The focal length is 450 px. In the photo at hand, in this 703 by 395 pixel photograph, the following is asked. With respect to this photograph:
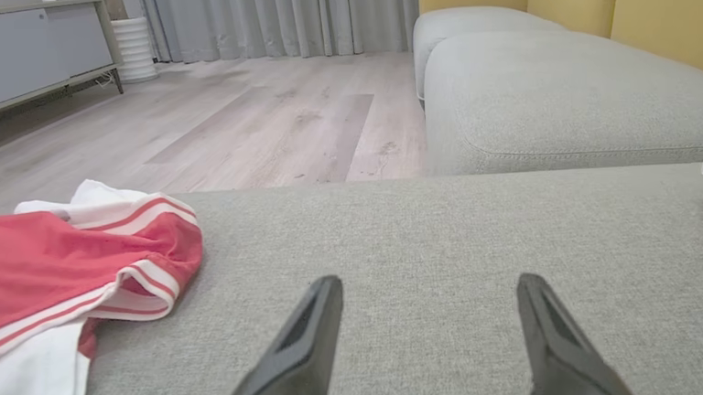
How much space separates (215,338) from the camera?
226mm

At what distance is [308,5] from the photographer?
3544mm

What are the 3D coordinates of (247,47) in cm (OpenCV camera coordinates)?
(-76.1, -112.9, 372.0)

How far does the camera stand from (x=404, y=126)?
182.9cm

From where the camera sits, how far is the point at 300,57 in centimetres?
358.9

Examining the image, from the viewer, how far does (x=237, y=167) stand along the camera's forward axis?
5.175 feet

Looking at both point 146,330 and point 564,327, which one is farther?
point 146,330

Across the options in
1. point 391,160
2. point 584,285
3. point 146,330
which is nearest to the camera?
point 584,285

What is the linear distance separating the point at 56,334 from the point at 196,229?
0.319 feet

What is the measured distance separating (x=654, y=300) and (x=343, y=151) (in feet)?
4.778

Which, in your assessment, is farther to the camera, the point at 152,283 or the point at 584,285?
the point at 152,283

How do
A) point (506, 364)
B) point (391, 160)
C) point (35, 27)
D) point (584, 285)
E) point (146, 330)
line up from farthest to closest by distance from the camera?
point (35, 27) > point (391, 160) > point (146, 330) > point (584, 285) > point (506, 364)

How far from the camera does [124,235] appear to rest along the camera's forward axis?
28.0cm

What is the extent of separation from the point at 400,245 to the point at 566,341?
0.675ft

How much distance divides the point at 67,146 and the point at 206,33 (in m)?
2.015

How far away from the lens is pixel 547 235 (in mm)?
267

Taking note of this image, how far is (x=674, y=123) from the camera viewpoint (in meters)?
0.542

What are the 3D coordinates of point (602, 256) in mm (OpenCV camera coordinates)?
(145, 33, 237)

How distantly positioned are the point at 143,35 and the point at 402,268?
3.259 m

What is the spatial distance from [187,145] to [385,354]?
1790 mm

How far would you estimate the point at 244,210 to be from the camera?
1.221 ft

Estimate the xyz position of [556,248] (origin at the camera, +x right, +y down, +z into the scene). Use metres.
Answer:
(0.122, 0.030, 0.251)

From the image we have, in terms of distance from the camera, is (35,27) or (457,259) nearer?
(457,259)
